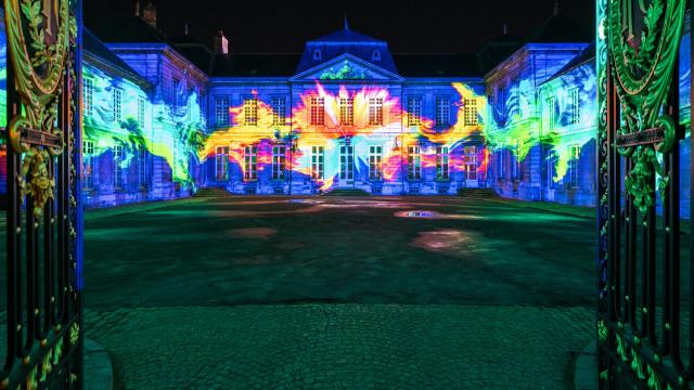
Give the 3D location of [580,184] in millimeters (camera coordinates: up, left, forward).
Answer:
(456, -10353, 22172)

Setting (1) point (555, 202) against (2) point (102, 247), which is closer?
(2) point (102, 247)

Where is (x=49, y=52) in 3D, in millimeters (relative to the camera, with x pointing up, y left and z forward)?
(647, 1350, 2270)

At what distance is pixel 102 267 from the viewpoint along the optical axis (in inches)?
279

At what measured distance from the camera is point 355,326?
420 cm

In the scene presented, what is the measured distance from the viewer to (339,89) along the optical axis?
33906mm

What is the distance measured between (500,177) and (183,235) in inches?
948

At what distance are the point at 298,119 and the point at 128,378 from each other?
31.8 m

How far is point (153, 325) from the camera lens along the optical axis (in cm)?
423

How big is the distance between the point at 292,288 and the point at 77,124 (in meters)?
3.35

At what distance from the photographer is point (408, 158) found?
113 feet

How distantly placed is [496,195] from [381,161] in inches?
316

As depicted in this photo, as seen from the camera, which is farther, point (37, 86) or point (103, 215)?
point (103, 215)

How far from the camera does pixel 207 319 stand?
4.44m

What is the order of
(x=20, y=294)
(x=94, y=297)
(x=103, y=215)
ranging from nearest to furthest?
(x=20, y=294), (x=94, y=297), (x=103, y=215)

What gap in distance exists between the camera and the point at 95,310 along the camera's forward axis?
4754mm

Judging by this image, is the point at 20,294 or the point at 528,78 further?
the point at 528,78

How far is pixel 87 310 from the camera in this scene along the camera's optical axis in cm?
475

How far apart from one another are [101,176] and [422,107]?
20.9 meters

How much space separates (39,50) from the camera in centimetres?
214

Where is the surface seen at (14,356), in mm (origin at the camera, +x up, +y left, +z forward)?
(-661, 1355, 2041)

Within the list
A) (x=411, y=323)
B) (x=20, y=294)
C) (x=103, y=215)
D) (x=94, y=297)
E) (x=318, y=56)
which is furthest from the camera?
(x=318, y=56)

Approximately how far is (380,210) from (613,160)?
16257 mm
